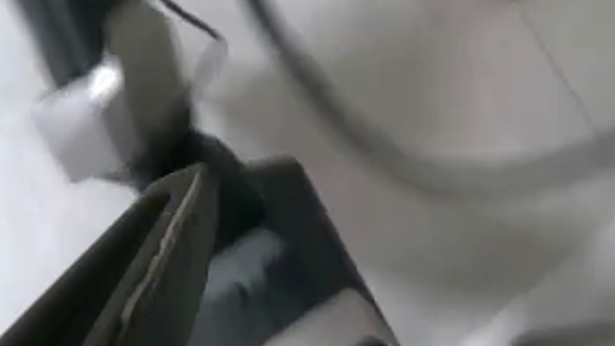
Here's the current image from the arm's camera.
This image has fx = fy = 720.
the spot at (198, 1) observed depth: 27 inches
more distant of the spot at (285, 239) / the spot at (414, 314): the spot at (414, 314)
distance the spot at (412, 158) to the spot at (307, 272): 9 inches
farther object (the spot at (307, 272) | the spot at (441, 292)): the spot at (441, 292)
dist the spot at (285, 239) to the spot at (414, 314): 13 inches
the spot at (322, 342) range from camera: 22 inches
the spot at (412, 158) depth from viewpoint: 31 inches
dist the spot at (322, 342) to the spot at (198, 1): 13 inches
